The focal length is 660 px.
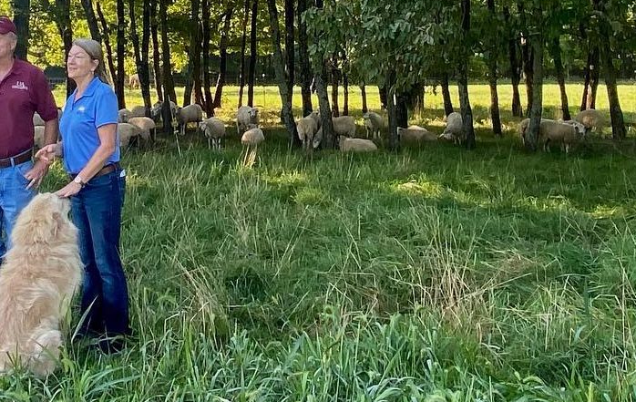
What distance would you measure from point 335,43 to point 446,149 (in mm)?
6583

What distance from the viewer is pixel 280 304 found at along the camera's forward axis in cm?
526

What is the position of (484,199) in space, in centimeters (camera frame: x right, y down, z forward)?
(225, -2, 924)

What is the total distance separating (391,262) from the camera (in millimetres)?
5985

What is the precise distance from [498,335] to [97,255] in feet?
8.84

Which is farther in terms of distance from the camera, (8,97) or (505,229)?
(505,229)

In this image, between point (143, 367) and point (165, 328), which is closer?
point (143, 367)

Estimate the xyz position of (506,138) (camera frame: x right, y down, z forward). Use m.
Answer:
(5.05, -1.69, 18.42)

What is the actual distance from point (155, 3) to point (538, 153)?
13000 mm

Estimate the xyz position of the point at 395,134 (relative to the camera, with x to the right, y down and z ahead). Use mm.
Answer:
(1750, -1503, 15299)

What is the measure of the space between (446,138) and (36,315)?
48.9 feet

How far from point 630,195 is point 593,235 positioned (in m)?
3.00

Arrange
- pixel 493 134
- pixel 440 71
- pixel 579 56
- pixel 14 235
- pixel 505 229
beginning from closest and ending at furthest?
pixel 14 235, pixel 505 229, pixel 440 71, pixel 493 134, pixel 579 56

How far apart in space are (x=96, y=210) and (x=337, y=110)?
64.6 feet

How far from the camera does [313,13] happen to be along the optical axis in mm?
9490

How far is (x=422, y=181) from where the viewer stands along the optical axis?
34.6 ft

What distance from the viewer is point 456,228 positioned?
738cm

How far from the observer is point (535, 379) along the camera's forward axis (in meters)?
3.55

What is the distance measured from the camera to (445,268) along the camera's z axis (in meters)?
5.75

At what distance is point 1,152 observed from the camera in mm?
4507

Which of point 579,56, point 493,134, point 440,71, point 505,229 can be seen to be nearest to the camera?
point 505,229

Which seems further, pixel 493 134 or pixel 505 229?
pixel 493 134

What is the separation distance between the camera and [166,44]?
70.1 ft
